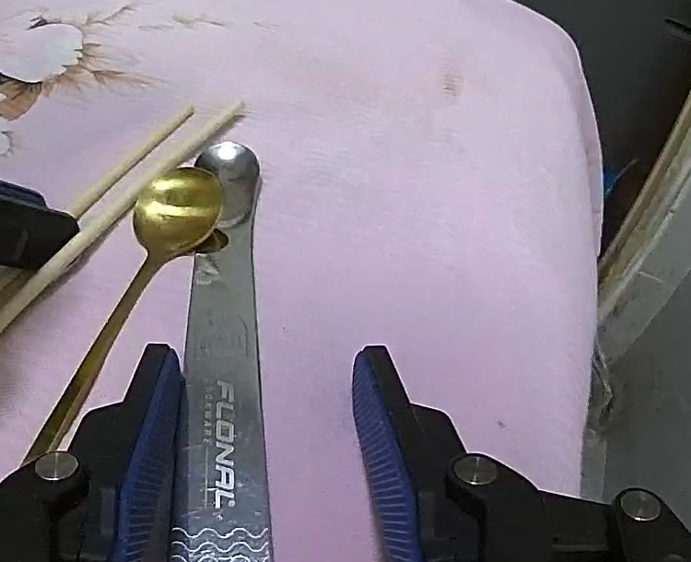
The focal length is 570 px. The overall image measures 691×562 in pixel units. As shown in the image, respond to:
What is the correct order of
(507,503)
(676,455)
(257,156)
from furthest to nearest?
1. (676,455)
2. (257,156)
3. (507,503)

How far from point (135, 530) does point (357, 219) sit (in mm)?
122

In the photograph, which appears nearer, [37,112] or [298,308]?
[298,308]

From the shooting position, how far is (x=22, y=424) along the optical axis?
115mm

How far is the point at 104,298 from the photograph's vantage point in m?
0.143

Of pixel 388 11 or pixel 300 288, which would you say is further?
pixel 388 11

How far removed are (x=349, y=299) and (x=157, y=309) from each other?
0.052 metres

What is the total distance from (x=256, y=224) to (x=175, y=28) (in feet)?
0.488

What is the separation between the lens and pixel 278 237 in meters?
0.167

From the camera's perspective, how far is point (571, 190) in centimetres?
22.1

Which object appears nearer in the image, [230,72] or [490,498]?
[490,498]

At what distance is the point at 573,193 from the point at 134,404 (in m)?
0.191

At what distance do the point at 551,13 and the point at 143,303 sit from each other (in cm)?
113.0

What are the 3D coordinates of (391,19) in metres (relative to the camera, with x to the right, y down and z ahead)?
(0.029, -0.145, 0.295)

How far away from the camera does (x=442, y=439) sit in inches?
3.60

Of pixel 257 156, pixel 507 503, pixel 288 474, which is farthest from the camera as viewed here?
pixel 257 156

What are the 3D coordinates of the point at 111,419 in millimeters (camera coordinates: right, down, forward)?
(-38, 24, 88)

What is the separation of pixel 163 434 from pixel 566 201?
17.6 cm

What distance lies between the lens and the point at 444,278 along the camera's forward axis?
166 millimetres

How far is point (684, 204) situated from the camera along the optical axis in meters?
0.822

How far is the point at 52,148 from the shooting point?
0.183m

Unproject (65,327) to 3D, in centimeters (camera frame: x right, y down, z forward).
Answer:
(-7.2, 1.4, 13.4)

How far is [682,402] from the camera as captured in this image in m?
0.782
